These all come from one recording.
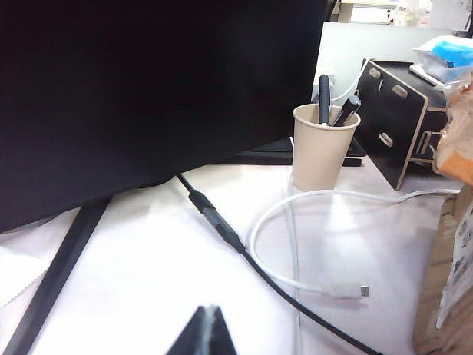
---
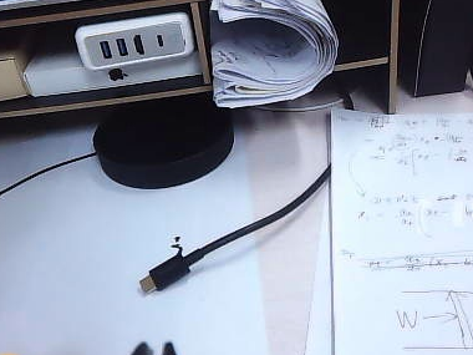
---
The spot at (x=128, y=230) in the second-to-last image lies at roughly 0.355 m from the camera.
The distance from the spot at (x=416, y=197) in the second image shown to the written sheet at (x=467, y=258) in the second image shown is 0.051 m.
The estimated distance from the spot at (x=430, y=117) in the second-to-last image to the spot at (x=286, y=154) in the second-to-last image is 0.181 m.
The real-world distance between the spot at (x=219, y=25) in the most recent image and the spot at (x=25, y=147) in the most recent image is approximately 0.181 m.
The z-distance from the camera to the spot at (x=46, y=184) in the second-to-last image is 0.292 m.
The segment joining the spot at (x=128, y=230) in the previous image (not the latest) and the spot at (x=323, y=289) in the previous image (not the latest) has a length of 0.198 m.
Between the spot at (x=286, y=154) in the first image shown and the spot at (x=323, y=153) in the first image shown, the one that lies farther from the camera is the spot at (x=286, y=154) in the first image shown.
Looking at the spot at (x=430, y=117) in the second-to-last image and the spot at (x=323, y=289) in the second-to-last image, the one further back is the spot at (x=430, y=117) in the second-to-last image.
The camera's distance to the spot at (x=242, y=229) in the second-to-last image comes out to 0.364 m.
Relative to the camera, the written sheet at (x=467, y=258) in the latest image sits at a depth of 0.291 m.
